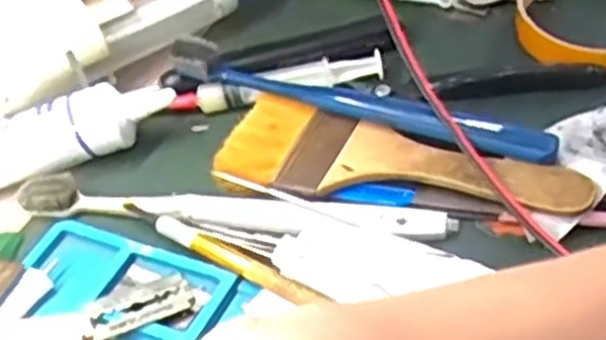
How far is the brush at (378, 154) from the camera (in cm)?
34.4
